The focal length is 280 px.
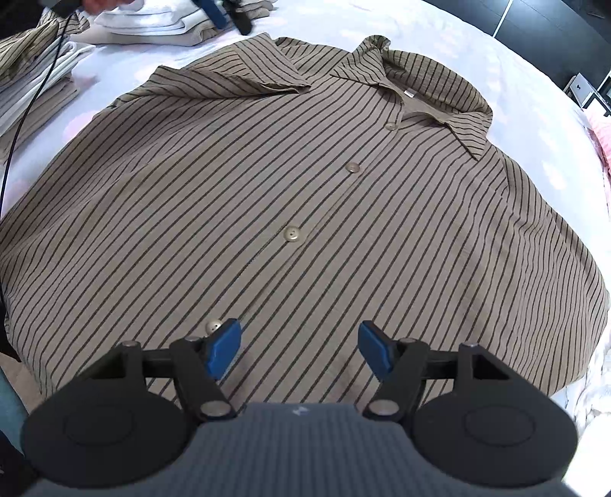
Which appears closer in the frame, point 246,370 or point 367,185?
point 246,370

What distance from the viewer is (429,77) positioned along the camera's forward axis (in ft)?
1.081

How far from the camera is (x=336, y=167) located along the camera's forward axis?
0.281 metres

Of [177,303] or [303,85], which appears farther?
[303,85]

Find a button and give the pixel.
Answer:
[212,325]

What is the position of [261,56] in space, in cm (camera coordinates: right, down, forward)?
(-6.3, -29.8, 34.0)

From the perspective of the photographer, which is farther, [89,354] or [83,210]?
[83,210]

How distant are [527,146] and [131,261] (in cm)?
63.1

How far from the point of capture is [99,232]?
0.219 m

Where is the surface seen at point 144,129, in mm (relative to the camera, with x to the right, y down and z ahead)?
(-185, -151, 268)

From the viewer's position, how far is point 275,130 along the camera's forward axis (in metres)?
0.291

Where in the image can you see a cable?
(23, 115)

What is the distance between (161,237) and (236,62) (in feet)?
0.873

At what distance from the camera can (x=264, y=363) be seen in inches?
7.81

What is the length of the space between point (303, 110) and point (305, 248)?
182 millimetres

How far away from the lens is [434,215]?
0.903 ft

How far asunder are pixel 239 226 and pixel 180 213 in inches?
2.23

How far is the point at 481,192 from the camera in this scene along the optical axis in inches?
11.95

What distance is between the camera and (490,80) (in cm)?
48.7
